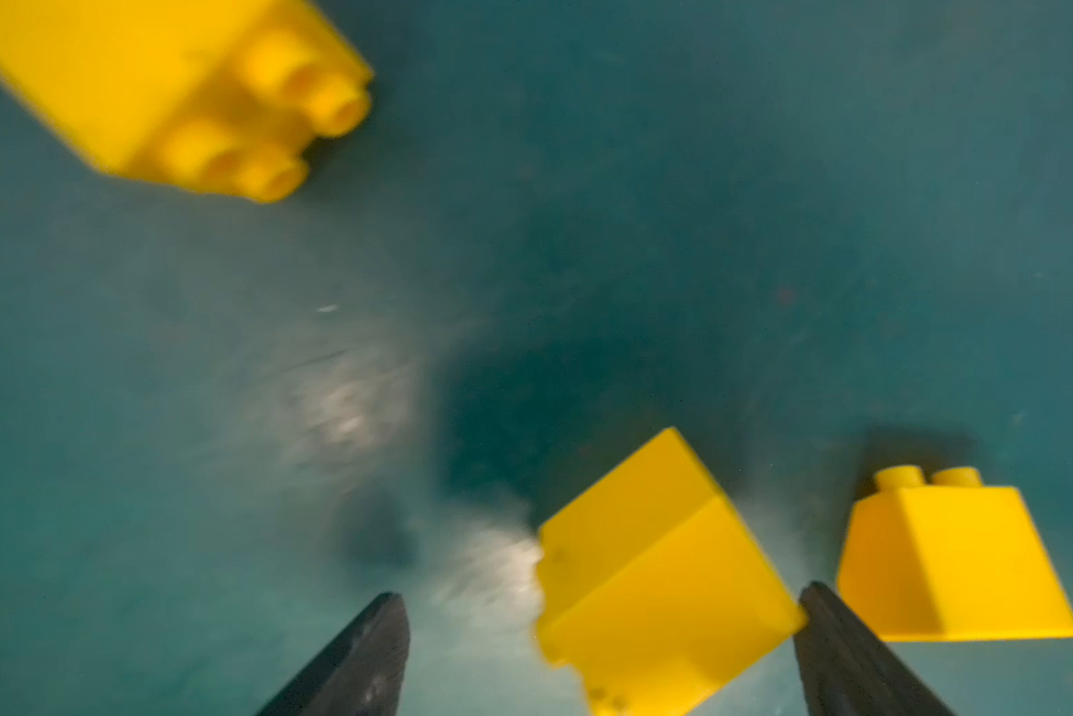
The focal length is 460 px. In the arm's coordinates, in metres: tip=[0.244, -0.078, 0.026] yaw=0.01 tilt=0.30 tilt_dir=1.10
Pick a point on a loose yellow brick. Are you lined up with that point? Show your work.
Loose yellow brick: at (664, 578)
Where the gripper would land: (597, 582)
Offset right in the image ≈ 0.009 m
Offset up in the image ≈ 0.012 m
Image right, in the arm's axes = (cos(yaw), sin(yaw)) = (cos(0.01), sin(0.01)) = (1.000, 0.010)
Image up, in the arm's axes = (-sin(yaw), cos(yaw)) = (-0.010, 1.000)
Move = offset right · image right + offset up · image up = 0.009 · (1.000, 0.010) + 0.012 · (-0.010, 1.000) = (0.009, 0.012) m
Target = tip + move = (0.244, -0.078) + (0.009, 0.012) = (0.253, -0.066) m
Distance to move = √(0.009² + 0.012²) = 0.015 m
Lined up (within 0.02 m)? 0.015 < 0.02, so yes
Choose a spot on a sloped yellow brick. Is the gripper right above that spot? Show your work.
Sloped yellow brick: at (954, 564)
Where the gripper would land: (597, 582)
Offset right in the image ≈ 0.075 m
Offset up in the image ≈ 0.002 m
Image right, in the arm's axes = (cos(yaw), sin(yaw)) = (cos(0.01), sin(0.01)) = (1.000, 0.010)
Image up, in the arm's axes = (-sin(yaw), cos(yaw)) = (-0.010, 1.000)
Move = offset right · image right + offset up · image up = 0.075 · (1.000, 0.010) + 0.002 · (-0.010, 1.000) = (0.075, 0.003) m
Target = tip + move = (0.244, -0.078) + (0.075, 0.003) = (0.319, -0.075) m
Distance to move = √(0.075² + 0.003²) = 0.075 m
Lined up (within 0.02 m)? 0.075 ≥ 0.02, so no
